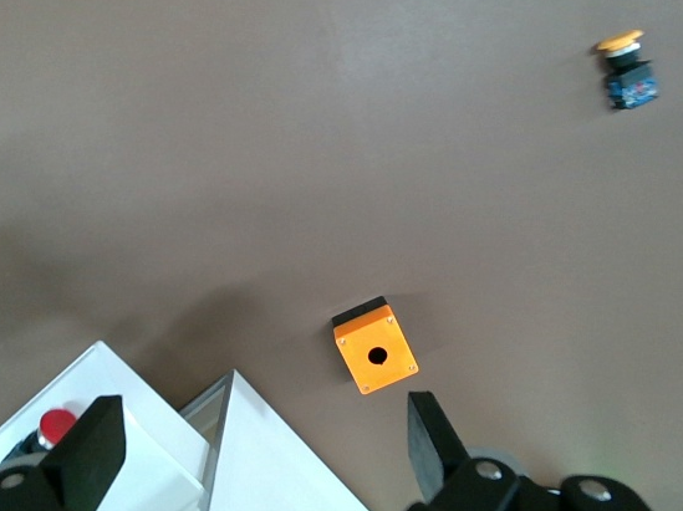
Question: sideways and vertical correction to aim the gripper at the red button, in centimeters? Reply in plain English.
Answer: Correction is 20.7 cm left and 15.1 cm down.

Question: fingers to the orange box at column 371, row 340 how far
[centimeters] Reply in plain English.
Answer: 39.4 cm in a straight line.

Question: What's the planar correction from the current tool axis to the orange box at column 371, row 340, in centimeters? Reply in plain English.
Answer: Move 9.7 cm right and 11.0 cm down.

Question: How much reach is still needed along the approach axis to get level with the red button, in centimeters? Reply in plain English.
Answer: The red button is 26.3 cm ahead.

